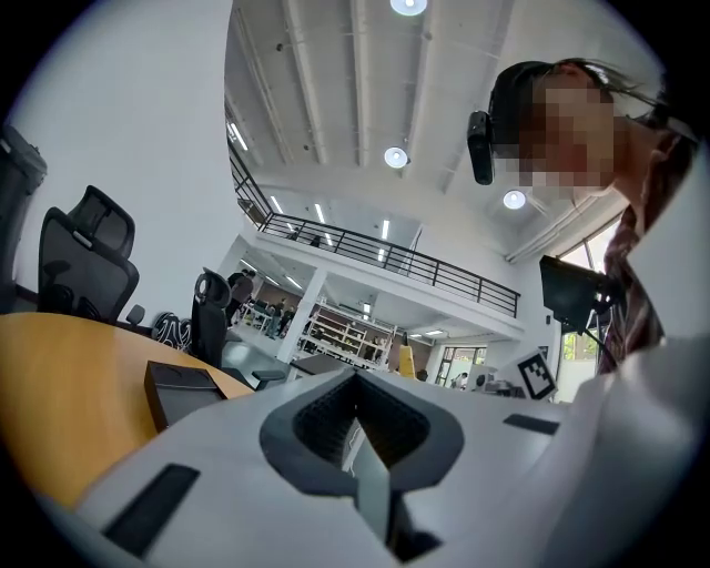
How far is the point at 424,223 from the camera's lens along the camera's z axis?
4702 mm

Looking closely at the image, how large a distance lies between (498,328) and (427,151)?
499.7cm

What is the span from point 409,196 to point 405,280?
9.393 feet

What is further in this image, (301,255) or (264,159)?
(264,159)

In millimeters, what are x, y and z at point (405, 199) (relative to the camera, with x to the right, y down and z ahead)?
(1560, -2667, 4715)

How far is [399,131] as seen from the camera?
3.484 m

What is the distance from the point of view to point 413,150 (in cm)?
375.1

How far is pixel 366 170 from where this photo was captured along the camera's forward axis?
4.778 meters

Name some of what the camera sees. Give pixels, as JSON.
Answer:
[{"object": "box", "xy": [183, 389]}]

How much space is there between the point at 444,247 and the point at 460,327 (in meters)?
2.491

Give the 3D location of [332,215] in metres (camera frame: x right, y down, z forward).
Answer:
(-0.838, -2.593, 5.921)

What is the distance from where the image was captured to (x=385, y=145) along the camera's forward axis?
3973 mm

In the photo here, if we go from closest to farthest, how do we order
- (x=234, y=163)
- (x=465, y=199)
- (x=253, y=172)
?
(x=234, y=163), (x=465, y=199), (x=253, y=172)

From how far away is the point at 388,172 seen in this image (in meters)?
4.687

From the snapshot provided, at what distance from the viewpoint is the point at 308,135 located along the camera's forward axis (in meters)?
4.071

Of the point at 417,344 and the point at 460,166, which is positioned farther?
the point at 417,344

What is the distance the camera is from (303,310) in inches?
146.23

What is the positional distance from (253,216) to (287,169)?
7.978ft
